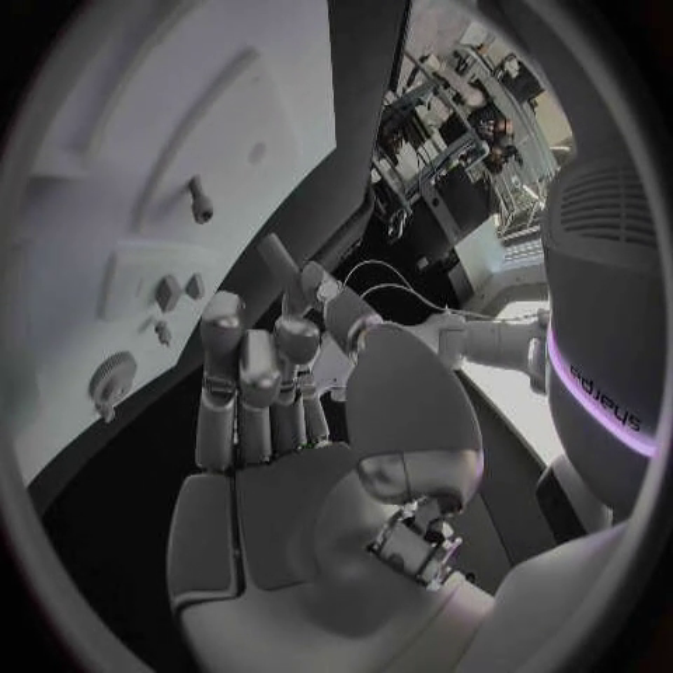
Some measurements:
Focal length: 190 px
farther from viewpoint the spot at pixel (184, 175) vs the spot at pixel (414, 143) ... the spot at pixel (414, 143)
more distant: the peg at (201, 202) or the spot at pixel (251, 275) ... the spot at pixel (251, 275)
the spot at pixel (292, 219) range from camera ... 28 centimeters
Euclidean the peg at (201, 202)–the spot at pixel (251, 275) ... 24 centimeters
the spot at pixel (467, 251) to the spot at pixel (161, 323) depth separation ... 270 centimeters
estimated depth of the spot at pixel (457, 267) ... 308 centimeters
